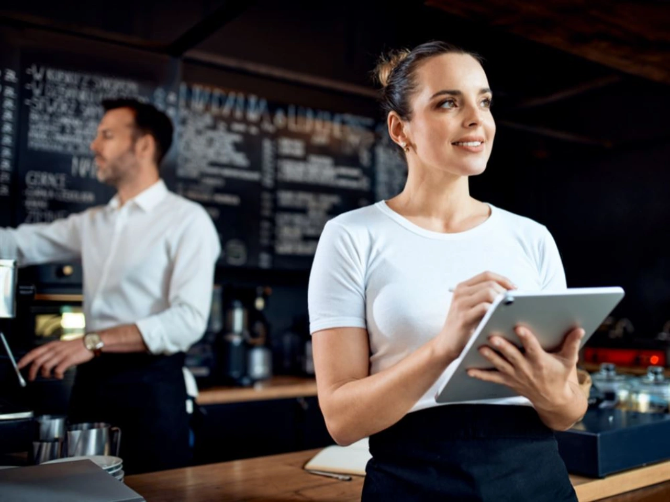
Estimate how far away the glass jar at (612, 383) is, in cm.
180.2
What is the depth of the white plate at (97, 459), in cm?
122.1
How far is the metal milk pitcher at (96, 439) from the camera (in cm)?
132.4
